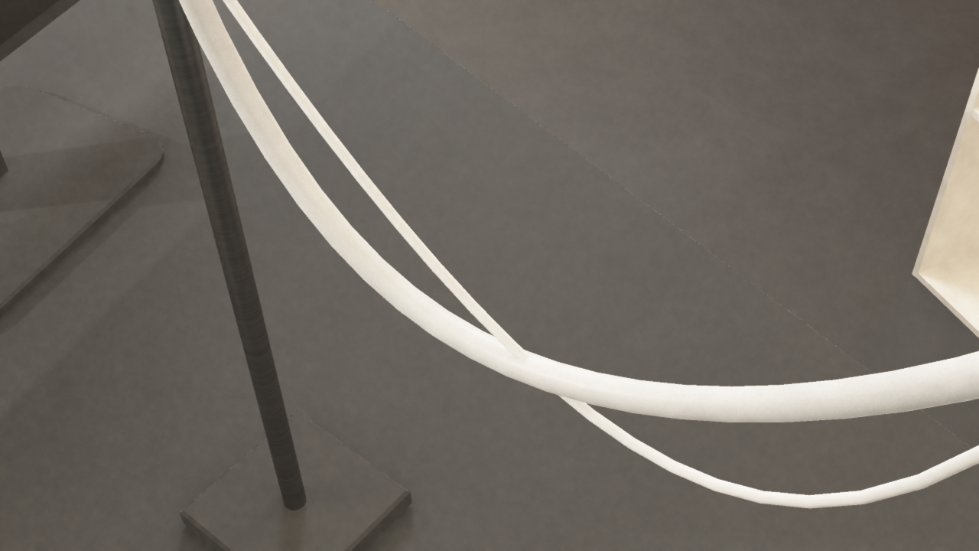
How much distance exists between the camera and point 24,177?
92.4cm

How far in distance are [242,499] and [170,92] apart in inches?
15.93

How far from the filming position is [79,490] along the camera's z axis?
0.751 meters

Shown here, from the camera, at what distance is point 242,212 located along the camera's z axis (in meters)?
0.908

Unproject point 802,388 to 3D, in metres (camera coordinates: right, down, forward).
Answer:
(0.089, 0.032, 0.362)

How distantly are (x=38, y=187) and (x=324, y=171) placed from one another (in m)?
0.206

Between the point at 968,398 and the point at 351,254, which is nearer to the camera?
the point at 968,398

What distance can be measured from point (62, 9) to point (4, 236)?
168mm

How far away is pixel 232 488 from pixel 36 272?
9.44 inches

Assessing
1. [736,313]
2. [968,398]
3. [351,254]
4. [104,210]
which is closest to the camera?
[968,398]

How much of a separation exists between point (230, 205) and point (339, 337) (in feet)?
0.946

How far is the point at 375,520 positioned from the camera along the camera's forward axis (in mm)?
715

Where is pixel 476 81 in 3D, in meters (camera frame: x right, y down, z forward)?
(-0.011, -0.154, 1.003)

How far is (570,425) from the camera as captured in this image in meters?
0.774

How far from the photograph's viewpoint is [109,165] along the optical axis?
36.64 inches

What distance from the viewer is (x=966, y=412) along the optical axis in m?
1.576

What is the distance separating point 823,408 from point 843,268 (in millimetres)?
1447

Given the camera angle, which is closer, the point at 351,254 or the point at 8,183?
the point at 351,254

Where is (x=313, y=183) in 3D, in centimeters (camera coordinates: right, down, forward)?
(-6.8, -3.6, 49.0)

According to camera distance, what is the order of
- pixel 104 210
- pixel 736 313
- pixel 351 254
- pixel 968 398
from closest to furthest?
pixel 968 398, pixel 351 254, pixel 736 313, pixel 104 210

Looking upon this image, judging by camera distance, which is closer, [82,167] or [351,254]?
[351,254]

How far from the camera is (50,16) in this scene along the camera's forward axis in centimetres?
89.9

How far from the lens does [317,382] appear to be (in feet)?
2.630
